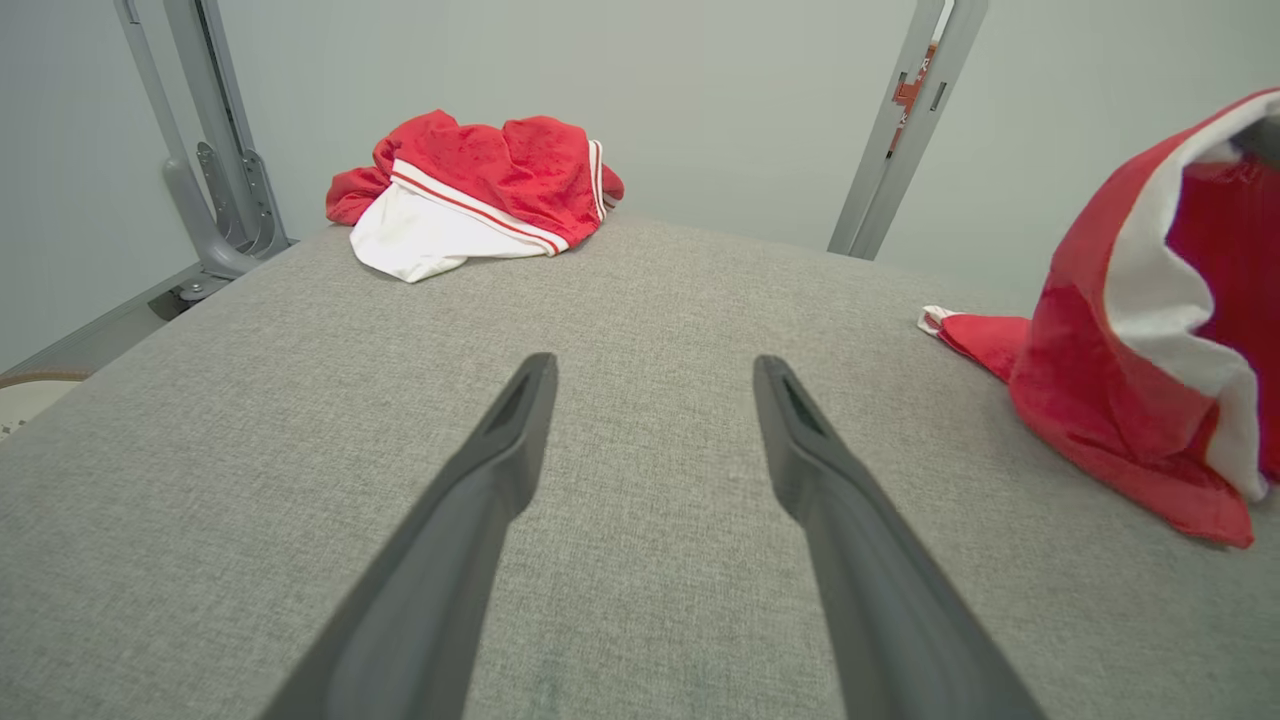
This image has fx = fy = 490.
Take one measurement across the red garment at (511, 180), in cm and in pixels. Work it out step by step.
Real size ≈ 23.2 cm
Edges: (374, 160), (622, 196)
Size in the image = sqrt((622 - 374)^2 + (196 - 160)^2) = 251 px
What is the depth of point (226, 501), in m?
0.186
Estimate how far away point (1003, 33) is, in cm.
56.2
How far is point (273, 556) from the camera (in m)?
0.172
